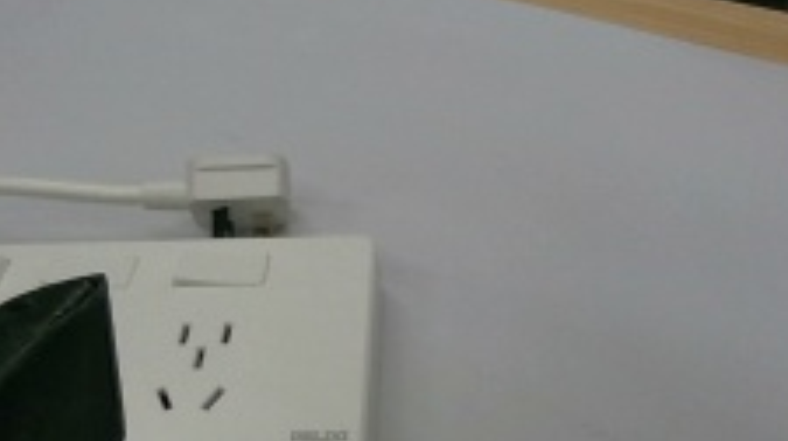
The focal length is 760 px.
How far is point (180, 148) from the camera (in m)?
0.335
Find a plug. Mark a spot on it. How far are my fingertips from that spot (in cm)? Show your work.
Where the fingertips would meet: at (458, 295), depth ≈ 11.2 cm
Plug: at (236, 183), depth ≈ 26.4 cm
Forward = object depth - fingertip depth = 26.4 - 11.2 = 15.2 cm
Right of the fingertips ≈ -6.5 cm
Down from the fingertips ≈ -3.0 cm
Distance = √(forward² + right² + down²) = √(15.2² + (-6.5)² + (-3.0)²) = 16.8 cm
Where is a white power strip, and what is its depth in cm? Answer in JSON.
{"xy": [243, 313], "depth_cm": 22.9}
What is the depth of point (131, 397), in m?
0.209
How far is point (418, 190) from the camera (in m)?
0.305
